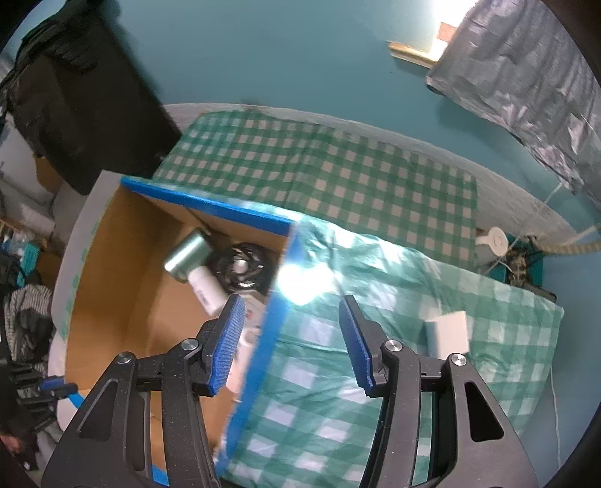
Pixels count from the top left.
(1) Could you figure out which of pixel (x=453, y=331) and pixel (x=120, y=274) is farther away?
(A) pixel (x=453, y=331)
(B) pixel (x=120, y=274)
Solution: B
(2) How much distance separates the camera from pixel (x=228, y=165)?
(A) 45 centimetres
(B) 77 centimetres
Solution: B
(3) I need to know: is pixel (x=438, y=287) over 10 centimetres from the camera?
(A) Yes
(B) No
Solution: A
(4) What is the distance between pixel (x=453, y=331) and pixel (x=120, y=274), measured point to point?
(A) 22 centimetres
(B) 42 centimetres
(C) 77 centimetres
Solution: B
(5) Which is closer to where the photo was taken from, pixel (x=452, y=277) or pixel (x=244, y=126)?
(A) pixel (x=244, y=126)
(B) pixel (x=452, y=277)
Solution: B
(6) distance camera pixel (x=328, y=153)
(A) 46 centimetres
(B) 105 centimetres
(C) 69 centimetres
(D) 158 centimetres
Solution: C
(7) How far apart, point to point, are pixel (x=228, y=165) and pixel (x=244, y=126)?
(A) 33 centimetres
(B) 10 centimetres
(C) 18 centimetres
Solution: C
